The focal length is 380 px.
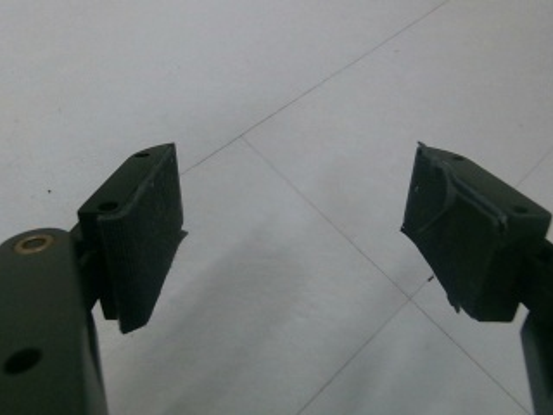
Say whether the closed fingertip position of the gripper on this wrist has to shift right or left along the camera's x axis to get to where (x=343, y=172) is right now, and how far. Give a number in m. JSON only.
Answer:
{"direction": "right", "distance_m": 0.025}

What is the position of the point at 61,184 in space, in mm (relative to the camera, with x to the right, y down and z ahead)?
(-86, -9, 148)

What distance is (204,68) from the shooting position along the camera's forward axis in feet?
0.600

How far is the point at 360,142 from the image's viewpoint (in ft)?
0.540

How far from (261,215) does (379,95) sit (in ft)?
0.273

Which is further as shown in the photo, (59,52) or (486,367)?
(59,52)

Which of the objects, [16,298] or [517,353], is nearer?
[16,298]

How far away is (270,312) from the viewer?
5.06 inches

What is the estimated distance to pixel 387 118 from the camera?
171 mm

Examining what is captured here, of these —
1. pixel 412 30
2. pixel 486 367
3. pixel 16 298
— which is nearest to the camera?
pixel 16 298

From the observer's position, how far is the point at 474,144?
6.50 inches

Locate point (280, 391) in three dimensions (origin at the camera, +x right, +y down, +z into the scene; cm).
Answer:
(0.1, 5.8, 11.7)

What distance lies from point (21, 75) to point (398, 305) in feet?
0.644

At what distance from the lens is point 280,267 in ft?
0.448

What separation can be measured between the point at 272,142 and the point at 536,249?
0.357 ft

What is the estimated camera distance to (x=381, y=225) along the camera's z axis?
0.146 metres

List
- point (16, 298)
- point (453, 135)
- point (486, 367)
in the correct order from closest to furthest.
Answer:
point (16, 298) < point (486, 367) < point (453, 135)

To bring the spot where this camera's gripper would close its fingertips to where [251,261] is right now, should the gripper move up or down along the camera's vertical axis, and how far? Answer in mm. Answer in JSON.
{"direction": "down", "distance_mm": 24}

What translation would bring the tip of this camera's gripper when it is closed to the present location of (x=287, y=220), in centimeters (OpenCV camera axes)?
(0.2, 1.0, 3.8)

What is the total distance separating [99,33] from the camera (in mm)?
192

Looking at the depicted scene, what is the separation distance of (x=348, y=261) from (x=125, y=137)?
0.352 ft

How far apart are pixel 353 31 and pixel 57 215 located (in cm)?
16.5

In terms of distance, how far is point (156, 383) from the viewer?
0.116 meters

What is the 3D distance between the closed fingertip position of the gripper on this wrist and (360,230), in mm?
49

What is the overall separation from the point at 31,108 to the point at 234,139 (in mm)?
94

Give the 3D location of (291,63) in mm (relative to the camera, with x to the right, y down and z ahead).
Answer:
(7, -72, 186)

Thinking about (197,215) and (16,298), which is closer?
(16,298)
